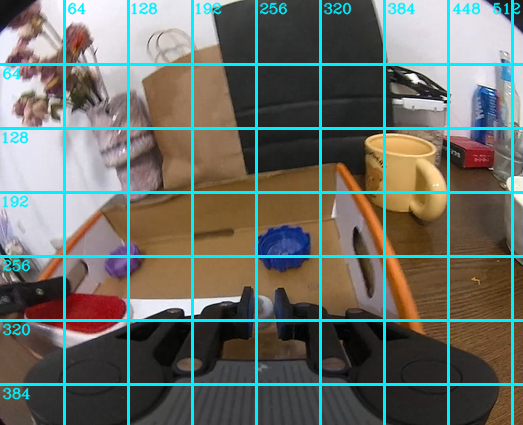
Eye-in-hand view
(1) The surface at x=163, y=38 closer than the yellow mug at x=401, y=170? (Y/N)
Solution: N.
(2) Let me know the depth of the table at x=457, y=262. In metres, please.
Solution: 0.180 meters.
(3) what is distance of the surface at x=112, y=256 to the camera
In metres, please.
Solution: 0.277 meters.
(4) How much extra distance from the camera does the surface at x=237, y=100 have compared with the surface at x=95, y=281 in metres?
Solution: 0.079 meters.
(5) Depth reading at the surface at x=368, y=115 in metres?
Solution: 0.307 meters.
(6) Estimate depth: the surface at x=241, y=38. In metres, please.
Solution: 0.274 meters.
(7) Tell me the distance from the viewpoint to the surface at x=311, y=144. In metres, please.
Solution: 0.357 meters.
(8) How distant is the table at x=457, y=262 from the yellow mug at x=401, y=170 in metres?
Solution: 0.117 meters.
